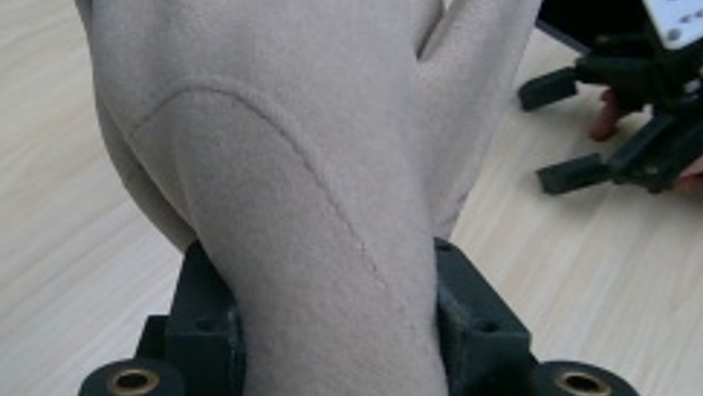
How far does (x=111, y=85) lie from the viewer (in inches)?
4.11

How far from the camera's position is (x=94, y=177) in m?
0.358

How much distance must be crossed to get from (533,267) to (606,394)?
35.3cm

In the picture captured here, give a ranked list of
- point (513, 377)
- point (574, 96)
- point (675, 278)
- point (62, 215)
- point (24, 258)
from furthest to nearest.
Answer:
1. point (574, 96)
2. point (675, 278)
3. point (62, 215)
4. point (24, 258)
5. point (513, 377)

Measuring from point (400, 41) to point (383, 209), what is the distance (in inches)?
1.26

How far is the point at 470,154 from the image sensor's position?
0.426 feet

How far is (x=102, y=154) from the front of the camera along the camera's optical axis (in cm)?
37.0

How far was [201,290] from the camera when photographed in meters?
0.086

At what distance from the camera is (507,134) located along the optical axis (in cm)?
48.9

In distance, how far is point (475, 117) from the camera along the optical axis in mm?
130

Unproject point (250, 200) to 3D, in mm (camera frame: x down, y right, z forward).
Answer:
(0, -14, 86)

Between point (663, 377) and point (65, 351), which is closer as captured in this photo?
point (65, 351)

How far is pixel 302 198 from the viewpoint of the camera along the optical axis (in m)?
0.084

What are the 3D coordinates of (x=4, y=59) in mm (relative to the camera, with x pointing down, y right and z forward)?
(-93, -229, 394)

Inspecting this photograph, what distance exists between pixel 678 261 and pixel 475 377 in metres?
0.426

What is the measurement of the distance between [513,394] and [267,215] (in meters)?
0.038

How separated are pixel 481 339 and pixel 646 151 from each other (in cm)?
38.1

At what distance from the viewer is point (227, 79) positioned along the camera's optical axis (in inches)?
3.49

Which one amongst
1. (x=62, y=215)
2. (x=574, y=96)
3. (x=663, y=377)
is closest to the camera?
(x=62, y=215)

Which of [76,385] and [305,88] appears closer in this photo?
[305,88]

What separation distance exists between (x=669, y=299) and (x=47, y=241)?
0.388m

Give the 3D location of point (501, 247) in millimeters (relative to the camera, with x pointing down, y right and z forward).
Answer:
(32, 95, 420)
